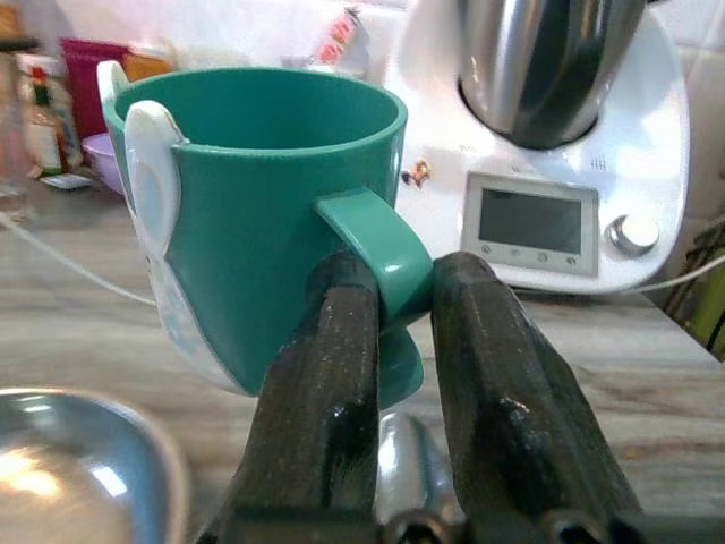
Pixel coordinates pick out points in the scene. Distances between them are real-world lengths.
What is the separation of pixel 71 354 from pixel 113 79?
0.729 feet

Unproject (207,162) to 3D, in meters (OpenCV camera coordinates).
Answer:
(-0.033, -0.022, 0.098)

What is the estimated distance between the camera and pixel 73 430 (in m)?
0.201

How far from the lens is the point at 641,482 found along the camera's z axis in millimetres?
246

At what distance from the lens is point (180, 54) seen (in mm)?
620

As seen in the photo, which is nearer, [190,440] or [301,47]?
[190,440]

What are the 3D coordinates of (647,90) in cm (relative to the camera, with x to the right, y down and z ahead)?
(29.6, -18.5, 47.5)

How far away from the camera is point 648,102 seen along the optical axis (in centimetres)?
47.1

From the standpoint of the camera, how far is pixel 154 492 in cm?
17.6

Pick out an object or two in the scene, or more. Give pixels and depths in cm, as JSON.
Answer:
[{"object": "white kitchen machine", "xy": [534, 220], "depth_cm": 42.9}]

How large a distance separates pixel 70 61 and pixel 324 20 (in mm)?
327

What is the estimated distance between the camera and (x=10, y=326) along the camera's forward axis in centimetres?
30.3

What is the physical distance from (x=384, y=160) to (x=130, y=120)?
58 mm

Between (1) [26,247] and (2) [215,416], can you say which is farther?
(1) [26,247]

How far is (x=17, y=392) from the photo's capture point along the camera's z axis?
20.5 centimetres

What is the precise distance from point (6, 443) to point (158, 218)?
161mm

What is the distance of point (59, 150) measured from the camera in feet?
1.833

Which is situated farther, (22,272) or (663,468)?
(22,272)
